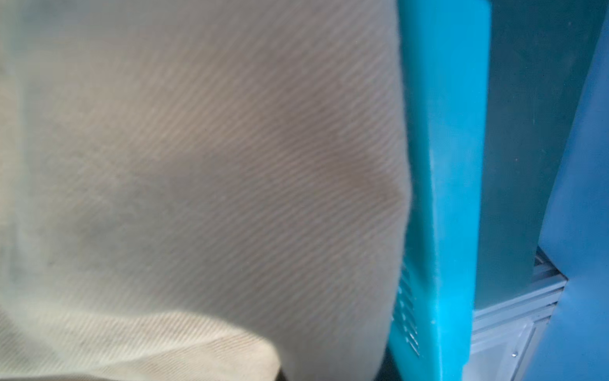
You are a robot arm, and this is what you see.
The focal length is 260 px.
Compare the depth of the spot at pixel 573,207 and the spot at pixel 393,366; which is closer to the camera?
A) the spot at pixel 573,207 B) the spot at pixel 393,366
B) the spot at pixel 393,366
camera to the spot at pixel 551,304 distance pls
A) 32.9 cm B) 112.2 cm C) 60.8 cm D) 207.1 cm
A) 32.9 cm
Distance from the spot at pixel 573,207 to the spot at pixel 551,304?
A) 14.0 cm B) 27.9 cm
A) 14.0 cm
